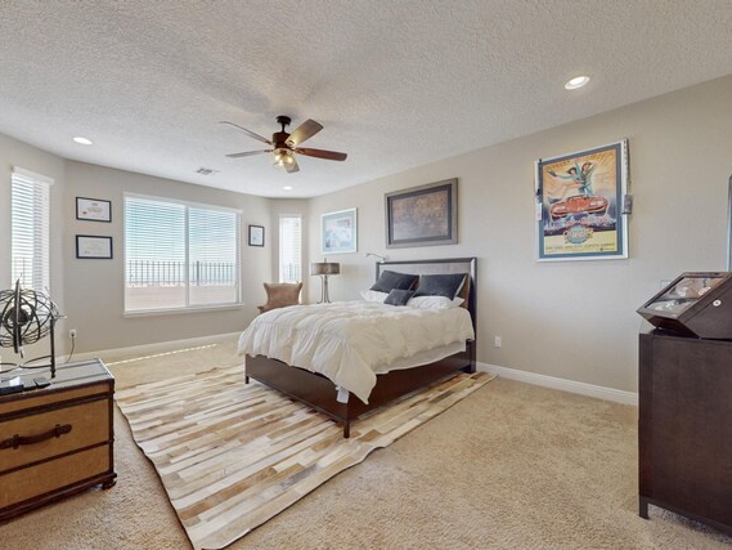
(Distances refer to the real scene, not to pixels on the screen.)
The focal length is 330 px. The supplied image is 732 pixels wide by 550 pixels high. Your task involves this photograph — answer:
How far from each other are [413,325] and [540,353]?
1503mm

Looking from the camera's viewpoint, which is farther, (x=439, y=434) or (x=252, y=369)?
(x=252, y=369)

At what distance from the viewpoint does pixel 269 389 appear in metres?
3.22

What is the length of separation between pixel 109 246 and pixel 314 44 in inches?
167

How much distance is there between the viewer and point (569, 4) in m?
1.73

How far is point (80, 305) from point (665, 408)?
5889mm

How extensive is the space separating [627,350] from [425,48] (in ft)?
9.62

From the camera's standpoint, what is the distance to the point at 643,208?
2.69 m

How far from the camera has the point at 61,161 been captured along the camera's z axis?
4.22 meters

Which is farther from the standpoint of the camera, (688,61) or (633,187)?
(633,187)

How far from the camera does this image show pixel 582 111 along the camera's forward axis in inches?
114

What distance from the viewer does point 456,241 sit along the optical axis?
3.99 metres

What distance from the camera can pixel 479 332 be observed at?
12.4 ft

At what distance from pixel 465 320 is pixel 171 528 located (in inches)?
113

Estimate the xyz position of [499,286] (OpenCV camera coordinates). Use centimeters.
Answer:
(151, 13, 362)

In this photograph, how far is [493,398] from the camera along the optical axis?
2954 millimetres

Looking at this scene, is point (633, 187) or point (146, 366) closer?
point (633, 187)

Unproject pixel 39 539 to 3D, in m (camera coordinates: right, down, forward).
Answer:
(-1.41, 1.14, 1.46)

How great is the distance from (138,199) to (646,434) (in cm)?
600

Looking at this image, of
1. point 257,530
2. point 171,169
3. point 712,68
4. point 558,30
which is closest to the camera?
point 257,530

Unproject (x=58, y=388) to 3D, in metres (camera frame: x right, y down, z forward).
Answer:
(-1.49, 0.55, 1.64)

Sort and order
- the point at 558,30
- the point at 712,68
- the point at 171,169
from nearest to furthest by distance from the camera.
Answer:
the point at 558,30
the point at 712,68
the point at 171,169

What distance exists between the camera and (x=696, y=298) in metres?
1.39
